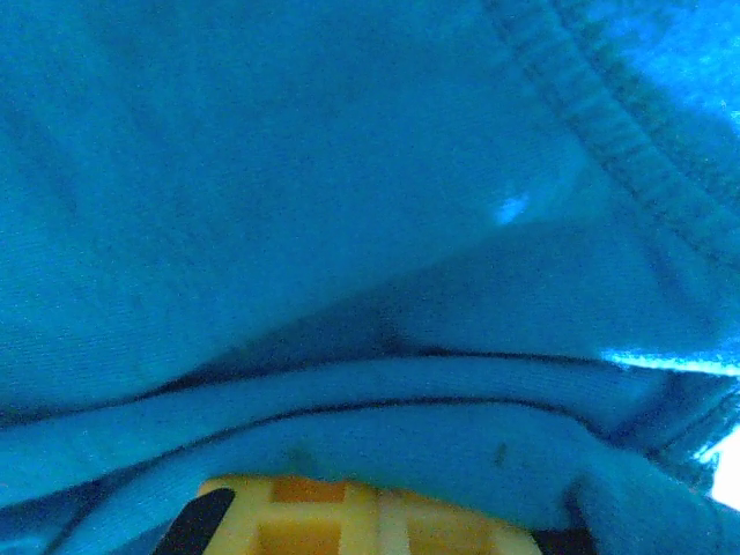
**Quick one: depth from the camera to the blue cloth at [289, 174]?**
about 7.0 cm

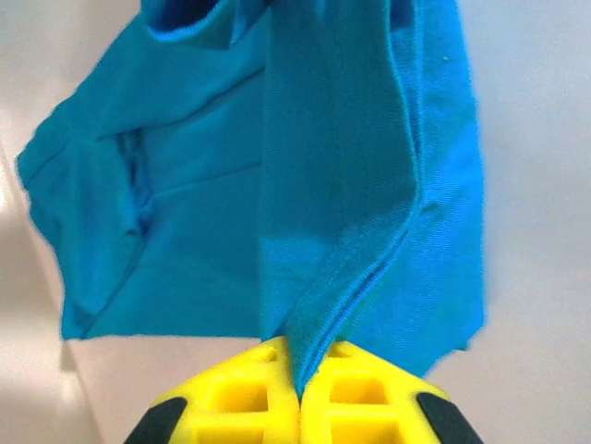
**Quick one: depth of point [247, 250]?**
about 24.5 cm

